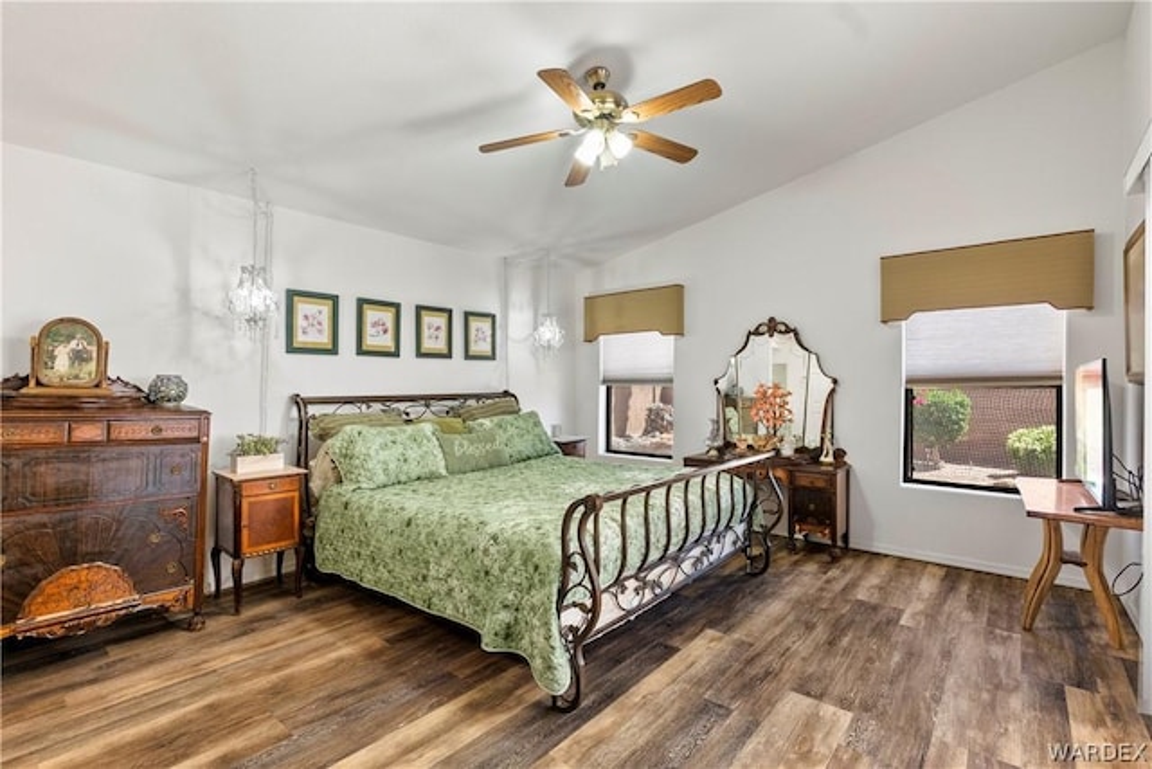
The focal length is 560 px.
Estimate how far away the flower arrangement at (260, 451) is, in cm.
349.6
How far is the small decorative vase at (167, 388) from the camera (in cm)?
315.2
